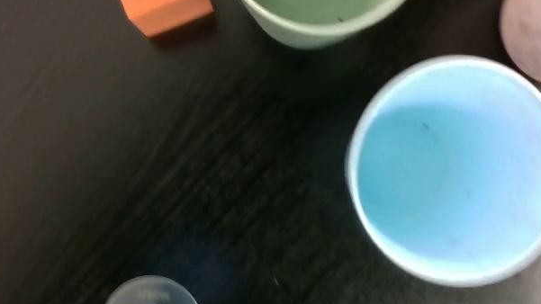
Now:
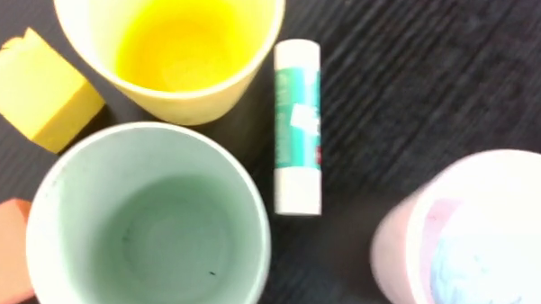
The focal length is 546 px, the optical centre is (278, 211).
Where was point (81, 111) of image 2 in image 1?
out of view
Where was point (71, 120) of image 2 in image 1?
out of view
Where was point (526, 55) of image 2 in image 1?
out of view
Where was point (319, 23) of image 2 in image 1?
out of view
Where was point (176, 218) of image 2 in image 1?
out of view
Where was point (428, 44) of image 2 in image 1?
out of view
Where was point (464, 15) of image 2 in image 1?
out of view
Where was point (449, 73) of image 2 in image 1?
out of view
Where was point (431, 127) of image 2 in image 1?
out of view
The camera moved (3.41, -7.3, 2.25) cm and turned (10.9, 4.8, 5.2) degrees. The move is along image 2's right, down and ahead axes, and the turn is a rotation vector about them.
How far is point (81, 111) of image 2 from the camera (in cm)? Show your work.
Same point in image 1: out of view, so can't triangulate
Depth by eye: about 24.9 cm
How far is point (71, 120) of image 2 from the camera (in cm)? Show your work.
Same point in image 1: out of view, so can't triangulate
Depth by eye: about 24.9 cm
